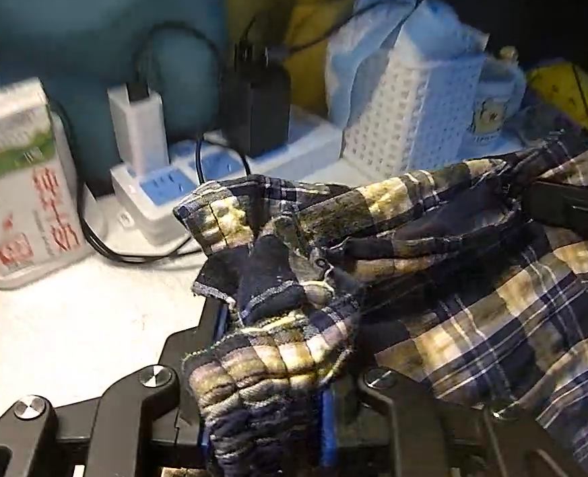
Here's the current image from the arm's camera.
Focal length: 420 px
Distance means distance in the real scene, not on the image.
The segment joining point <430, 253> and point <240, 163> has a length of 0.19 m.
The picture puts point <430, 253> at a depth of 0.13 m.
The nearer to the camera, of point <402, 404> and point <240, 163>, is point <402, 404>.
The distance from the camera to point <318, 249> comes out to 0.11 m.
Between point <269, 138> and point <145, 281>, the more distant from the lens is point <269, 138>.
In this image, the depth of point <161, 228> is roughly 0.26 m.
The straight-line distance between point <145, 281> and point <402, 404> is 0.20 m.
